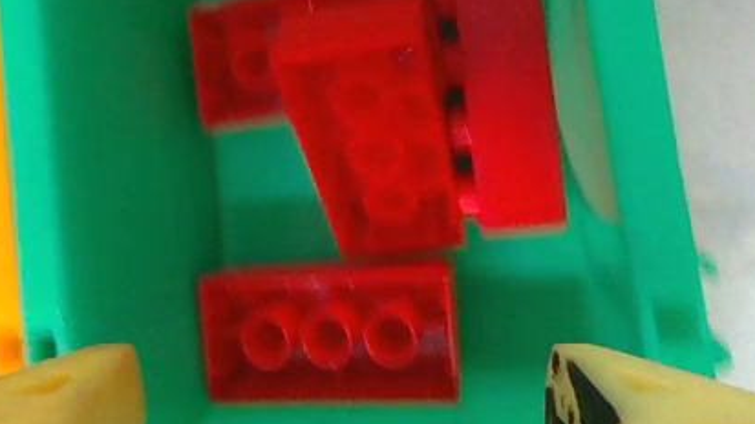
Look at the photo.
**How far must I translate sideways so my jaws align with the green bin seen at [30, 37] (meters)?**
0.061 meters left.

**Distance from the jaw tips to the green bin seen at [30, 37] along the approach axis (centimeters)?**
6.4 centimeters.

